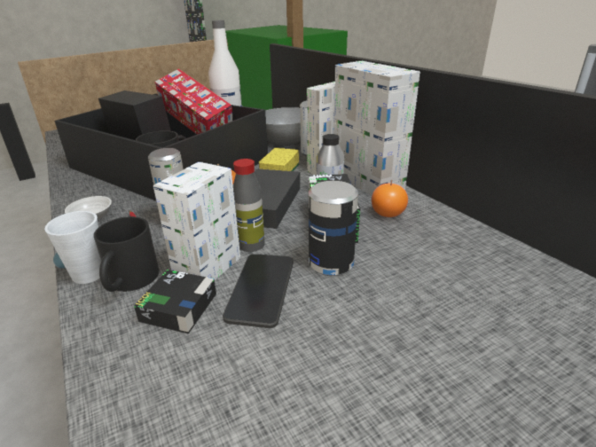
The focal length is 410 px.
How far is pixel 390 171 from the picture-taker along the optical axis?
765 mm

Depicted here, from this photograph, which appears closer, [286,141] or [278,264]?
[278,264]

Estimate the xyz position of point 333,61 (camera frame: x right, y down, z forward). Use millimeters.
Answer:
(107, -489, 1241)

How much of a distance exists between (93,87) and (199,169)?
0.978 m

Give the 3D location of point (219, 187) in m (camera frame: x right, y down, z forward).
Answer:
(-0.105, -0.048, 0.538)

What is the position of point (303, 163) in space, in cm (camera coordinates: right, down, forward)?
(1.3, -14.0, 95.6)

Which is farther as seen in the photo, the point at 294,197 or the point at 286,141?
the point at 286,141

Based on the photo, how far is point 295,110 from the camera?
1.125 m

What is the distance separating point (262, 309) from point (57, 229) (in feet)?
1.061

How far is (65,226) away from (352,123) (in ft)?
1.755

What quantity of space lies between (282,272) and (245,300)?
0.075 m

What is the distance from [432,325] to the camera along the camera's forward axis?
50.1cm

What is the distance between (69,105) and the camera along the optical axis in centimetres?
126.5

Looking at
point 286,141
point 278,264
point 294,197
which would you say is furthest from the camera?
point 286,141

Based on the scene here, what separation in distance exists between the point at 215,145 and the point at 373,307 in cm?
48.1

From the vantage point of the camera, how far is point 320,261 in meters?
0.573

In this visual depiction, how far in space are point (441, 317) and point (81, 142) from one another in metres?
0.817

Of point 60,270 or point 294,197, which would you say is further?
point 294,197

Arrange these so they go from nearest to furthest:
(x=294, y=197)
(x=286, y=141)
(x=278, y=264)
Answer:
(x=278, y=264), (x=294, y=197), (x=286, y=141)

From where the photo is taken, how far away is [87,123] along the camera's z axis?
3.208 feet

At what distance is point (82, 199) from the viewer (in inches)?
30.01

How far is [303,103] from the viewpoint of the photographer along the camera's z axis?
956 mm

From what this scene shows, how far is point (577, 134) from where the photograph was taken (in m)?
0.729
